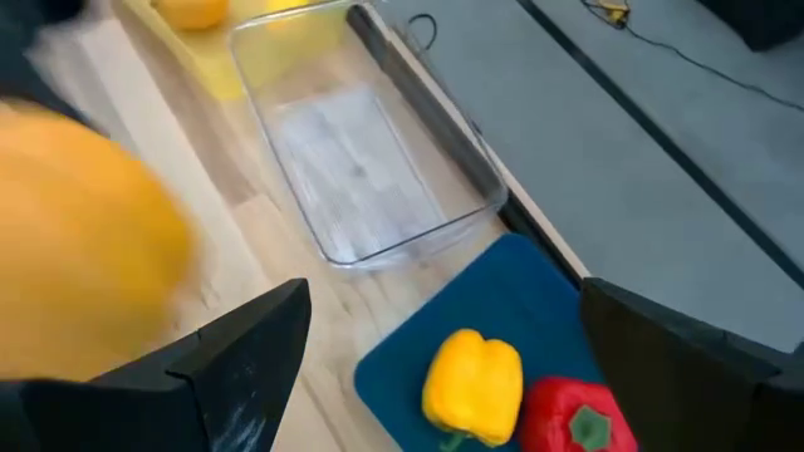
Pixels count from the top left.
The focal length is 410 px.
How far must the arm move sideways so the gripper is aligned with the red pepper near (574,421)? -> right by 0.109 m
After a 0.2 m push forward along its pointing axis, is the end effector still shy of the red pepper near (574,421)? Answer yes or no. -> no
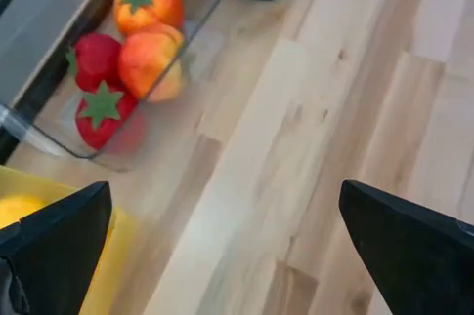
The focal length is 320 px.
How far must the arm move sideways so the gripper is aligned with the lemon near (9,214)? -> left by 0.189 m
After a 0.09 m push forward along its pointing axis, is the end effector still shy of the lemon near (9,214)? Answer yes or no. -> yes
